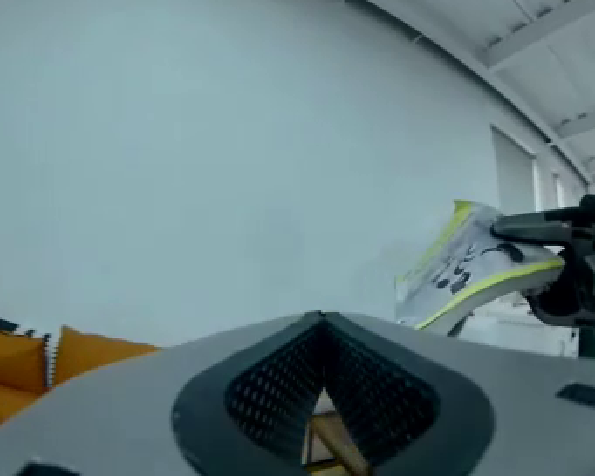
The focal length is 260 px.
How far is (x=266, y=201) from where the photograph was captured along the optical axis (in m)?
1.111

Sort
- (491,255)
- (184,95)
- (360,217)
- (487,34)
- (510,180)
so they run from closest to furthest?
(491,255) → (184,95) → (360,217) → (487,34) → (510,180)

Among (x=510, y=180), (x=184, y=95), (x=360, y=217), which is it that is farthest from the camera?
(x=510, y=180)

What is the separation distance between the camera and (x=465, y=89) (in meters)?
1.813

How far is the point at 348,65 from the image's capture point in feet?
4.321

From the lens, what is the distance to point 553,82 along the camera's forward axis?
171.8cm

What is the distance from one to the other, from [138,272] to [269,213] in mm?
558

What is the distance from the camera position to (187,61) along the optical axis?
983 mm

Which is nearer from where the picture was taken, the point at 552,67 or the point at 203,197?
the point at 203,197

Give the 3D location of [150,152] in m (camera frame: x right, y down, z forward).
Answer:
(-0.585, -0.314, 0.936)

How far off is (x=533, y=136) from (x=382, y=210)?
292.8 centimetres

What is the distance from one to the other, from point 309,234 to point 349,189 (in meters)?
0.318

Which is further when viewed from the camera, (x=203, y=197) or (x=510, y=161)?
(x=510, y=161)

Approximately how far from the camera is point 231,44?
41.68 inches

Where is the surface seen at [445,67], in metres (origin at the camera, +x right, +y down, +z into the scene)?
(1.281, -1.425, 1.732)

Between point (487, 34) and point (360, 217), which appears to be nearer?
point (360, 217)

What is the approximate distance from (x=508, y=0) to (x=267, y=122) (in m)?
2.083

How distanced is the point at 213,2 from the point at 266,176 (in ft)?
3.342

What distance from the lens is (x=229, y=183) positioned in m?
1.054

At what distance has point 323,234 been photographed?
120.5 centimetres

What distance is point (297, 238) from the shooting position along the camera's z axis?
1.157 m

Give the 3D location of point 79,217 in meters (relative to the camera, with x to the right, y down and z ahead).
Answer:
(-0.799, -0.039, 0.830)

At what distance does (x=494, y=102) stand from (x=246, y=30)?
2.544 meters
